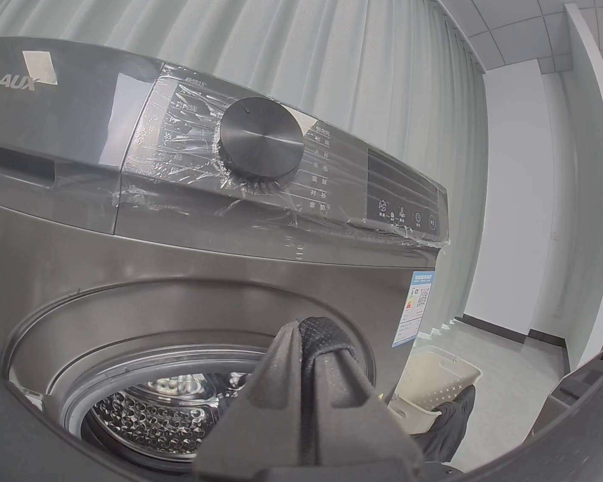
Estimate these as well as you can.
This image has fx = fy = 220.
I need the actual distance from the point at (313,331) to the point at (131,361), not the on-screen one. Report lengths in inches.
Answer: About 6.5 in.
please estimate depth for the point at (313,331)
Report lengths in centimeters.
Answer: About 7.7 cm.
